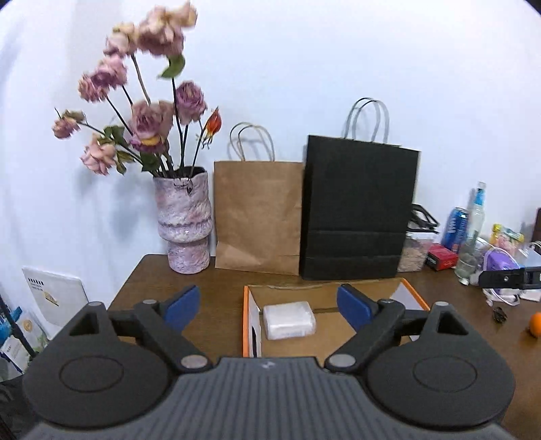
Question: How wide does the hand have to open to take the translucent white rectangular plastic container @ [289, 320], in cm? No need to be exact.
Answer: Approx. 9 cm.

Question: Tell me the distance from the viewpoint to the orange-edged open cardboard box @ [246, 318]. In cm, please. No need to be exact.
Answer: Approx. 37 cm.

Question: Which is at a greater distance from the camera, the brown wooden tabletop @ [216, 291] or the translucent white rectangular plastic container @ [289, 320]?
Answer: The brown wooden tabletop.

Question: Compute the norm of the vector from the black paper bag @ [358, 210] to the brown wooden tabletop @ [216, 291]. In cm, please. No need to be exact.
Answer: Approx. 37 cm.

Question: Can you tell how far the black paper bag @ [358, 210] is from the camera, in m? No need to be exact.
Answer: Approx. 0.54 m.

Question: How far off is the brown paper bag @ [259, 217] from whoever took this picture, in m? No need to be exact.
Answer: Approx. 0.59 m.

